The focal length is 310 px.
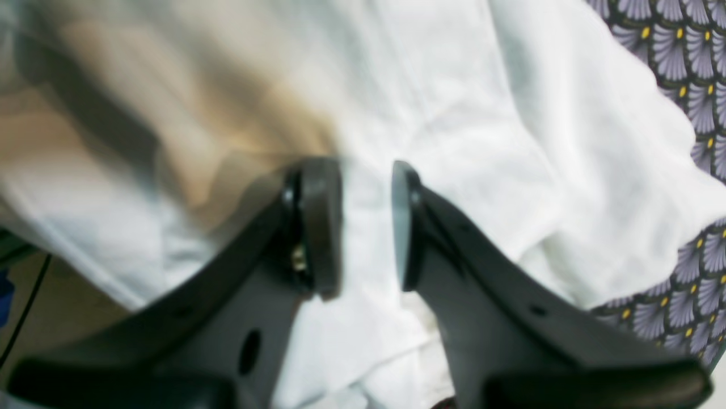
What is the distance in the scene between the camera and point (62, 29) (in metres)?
0.10

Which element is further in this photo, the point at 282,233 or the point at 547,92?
the point at 547,92

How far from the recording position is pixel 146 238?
0.10 m

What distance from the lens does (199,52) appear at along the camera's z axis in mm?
105

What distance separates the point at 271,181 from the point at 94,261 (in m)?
0.06

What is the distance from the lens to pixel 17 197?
0.325 ft

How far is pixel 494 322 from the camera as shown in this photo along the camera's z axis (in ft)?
0.20

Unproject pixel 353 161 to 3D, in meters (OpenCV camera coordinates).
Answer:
(-0.004, -0.015, 0.108)

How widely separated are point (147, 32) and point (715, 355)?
1.151 feet

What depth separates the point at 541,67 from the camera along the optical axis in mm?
111

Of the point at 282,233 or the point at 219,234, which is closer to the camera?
the point at 282,233

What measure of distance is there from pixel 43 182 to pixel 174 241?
0.04 metres

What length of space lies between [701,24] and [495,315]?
185mm

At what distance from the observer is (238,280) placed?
0.07 m

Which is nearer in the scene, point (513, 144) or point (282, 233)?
point (282, 233)

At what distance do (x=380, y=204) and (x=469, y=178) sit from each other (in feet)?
0.12

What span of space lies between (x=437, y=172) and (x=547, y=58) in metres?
0.06

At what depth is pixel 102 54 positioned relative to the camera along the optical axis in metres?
0.10

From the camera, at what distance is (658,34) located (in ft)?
0.45

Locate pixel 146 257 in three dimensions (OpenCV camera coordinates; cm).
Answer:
(-7.3, 1.7, 10.4)

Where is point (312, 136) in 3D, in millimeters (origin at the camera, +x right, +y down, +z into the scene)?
(-18, -24, 107)
